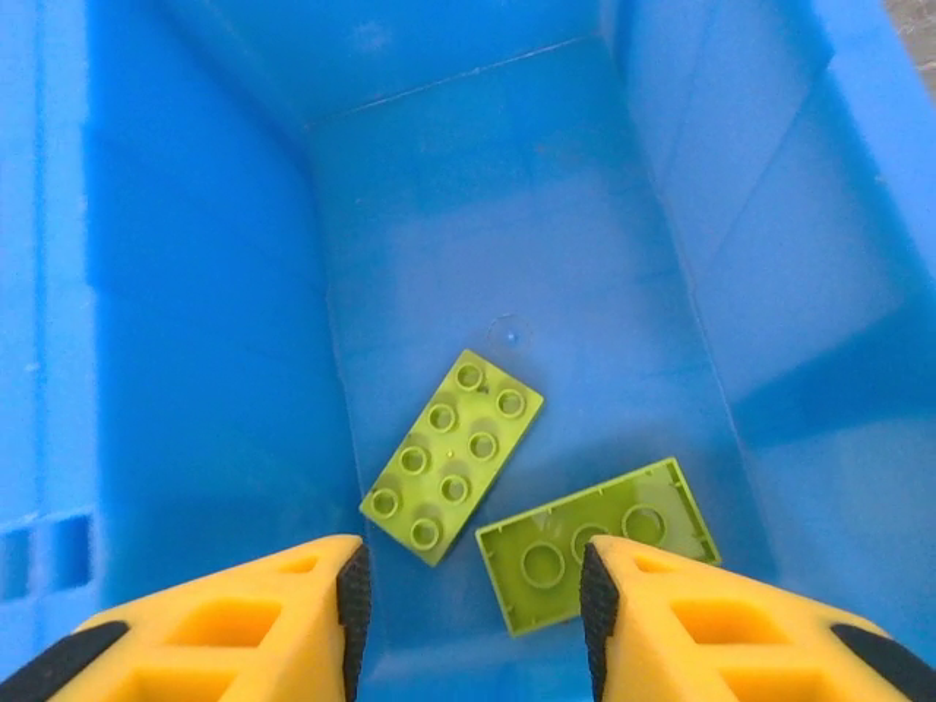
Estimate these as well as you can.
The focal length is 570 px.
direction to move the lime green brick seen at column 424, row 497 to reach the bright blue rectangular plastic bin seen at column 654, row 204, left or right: right
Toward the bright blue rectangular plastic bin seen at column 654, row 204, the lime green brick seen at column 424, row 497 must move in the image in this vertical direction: up.
